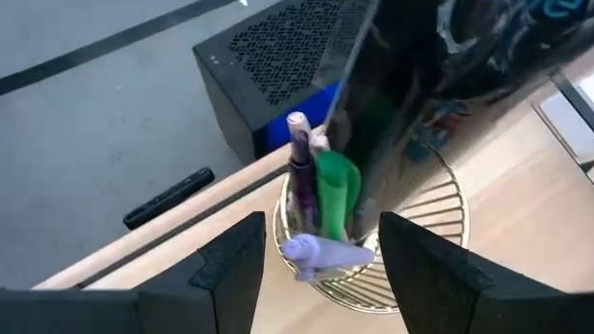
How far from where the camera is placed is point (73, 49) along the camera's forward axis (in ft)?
4.163

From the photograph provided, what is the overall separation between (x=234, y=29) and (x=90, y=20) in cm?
97.7

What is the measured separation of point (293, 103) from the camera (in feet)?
2.248

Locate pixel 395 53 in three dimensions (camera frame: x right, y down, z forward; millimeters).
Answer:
(26, -30, 83)

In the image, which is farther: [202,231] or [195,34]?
[195,34]

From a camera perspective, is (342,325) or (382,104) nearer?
(382,104)

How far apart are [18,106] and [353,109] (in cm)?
154.4

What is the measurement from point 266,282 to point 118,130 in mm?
1211

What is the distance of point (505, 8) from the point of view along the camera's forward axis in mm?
70

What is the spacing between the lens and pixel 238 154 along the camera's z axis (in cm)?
100.2

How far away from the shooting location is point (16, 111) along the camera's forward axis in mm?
1183

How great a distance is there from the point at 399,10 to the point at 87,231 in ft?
4.263

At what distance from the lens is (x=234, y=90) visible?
2.235 ft

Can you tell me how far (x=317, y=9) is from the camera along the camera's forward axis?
751 millimetres

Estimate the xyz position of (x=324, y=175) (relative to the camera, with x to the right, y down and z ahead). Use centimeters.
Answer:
(1.0, 0.3, 10.9)

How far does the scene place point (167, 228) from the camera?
23.4 centimetres

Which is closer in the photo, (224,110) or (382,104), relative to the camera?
(382,104)
